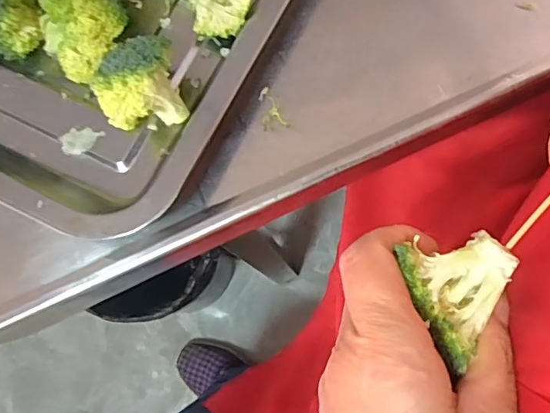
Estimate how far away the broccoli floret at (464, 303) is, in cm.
19.2
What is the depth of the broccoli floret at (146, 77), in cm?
23.8
